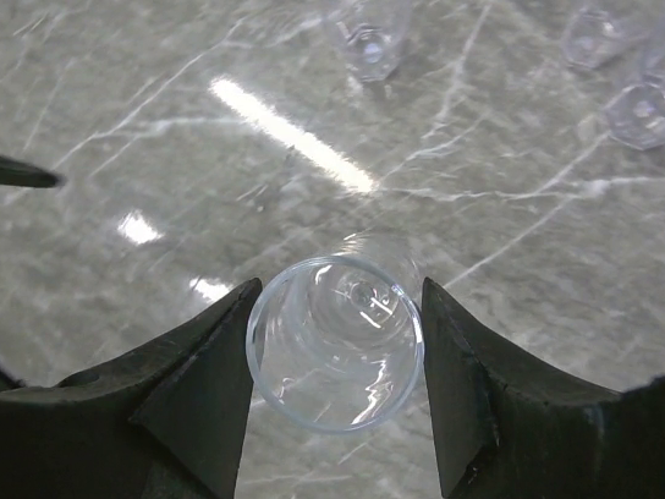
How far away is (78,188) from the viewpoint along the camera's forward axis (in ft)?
1.479

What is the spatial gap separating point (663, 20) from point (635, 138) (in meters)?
0.103

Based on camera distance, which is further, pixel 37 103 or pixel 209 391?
pixel 37 103

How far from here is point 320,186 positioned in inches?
16.38

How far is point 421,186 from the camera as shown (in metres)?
0.403

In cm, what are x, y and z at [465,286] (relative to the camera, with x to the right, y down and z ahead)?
(11.0, 3.1, 39.6)

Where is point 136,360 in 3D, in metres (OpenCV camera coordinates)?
(-0.035, 0.020, 0.088)

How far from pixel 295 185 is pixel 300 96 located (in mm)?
79

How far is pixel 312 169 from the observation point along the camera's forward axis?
418mm

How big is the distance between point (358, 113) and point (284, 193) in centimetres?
9.5

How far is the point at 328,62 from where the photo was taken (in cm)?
41.8

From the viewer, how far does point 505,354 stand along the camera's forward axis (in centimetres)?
8.8

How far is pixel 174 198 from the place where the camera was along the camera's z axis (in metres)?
0.436

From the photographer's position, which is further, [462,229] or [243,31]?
[243,31]

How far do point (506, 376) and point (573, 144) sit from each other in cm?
37.0

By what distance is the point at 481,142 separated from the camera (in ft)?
1.300

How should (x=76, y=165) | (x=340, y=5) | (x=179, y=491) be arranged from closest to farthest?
1. (x=179, y=491)
2. (x=340, y=5)
3. (x=76, y=165)

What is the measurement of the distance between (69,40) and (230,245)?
25.2 cm

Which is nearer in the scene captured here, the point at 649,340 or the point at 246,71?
the point at 649,340

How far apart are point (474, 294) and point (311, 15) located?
283 millimetres

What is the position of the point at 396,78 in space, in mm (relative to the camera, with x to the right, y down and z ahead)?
(56, -148, 408)

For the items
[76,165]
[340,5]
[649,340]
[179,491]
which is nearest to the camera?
[179,491]

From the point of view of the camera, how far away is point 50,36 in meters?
0.460
